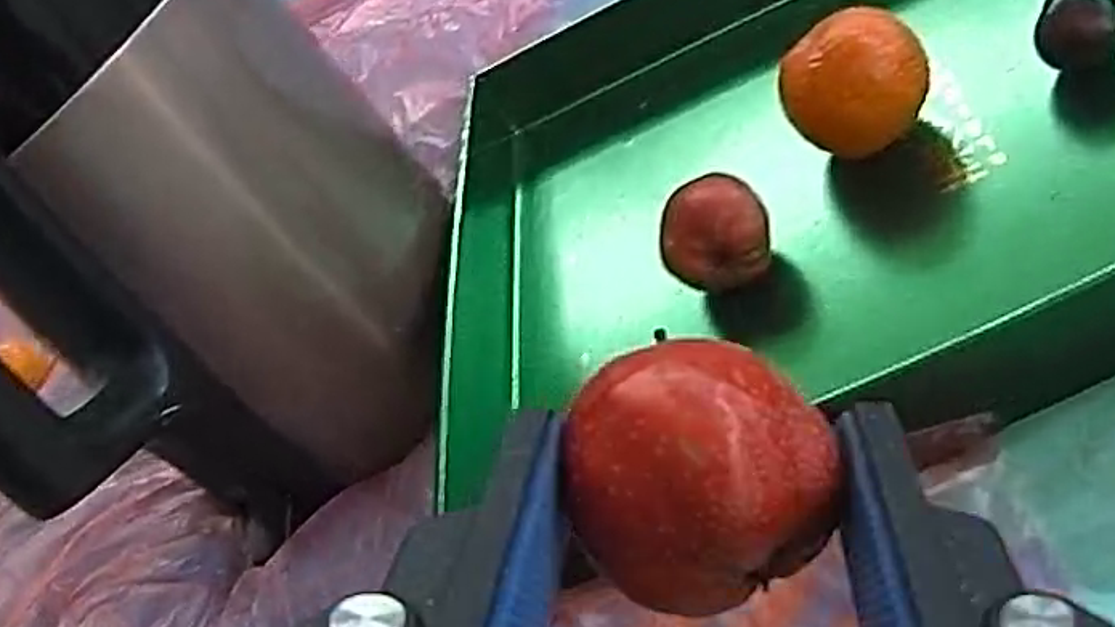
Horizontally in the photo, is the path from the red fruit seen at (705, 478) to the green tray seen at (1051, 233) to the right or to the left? right
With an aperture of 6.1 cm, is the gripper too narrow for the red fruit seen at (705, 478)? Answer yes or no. No
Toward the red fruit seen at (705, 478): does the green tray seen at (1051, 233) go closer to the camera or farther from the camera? closer
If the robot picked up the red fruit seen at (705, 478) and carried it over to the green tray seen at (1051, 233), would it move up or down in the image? up
